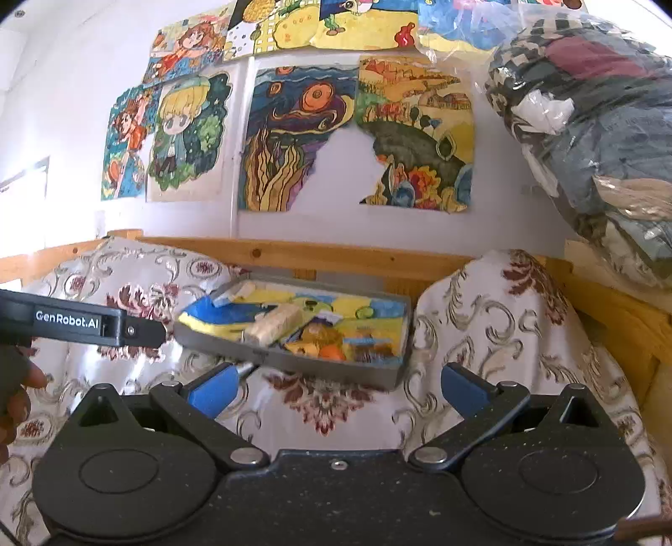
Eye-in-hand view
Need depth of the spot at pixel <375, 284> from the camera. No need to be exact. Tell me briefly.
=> I'd estimate 62 cm.
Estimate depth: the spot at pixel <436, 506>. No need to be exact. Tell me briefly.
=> 4 cm or so.
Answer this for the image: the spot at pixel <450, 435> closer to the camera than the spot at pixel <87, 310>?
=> Yes.
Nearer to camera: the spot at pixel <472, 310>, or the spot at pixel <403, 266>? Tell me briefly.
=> Looks like the spot at pixel <472, 310>.
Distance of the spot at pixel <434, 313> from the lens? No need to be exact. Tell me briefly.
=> 46 cm from the camera.
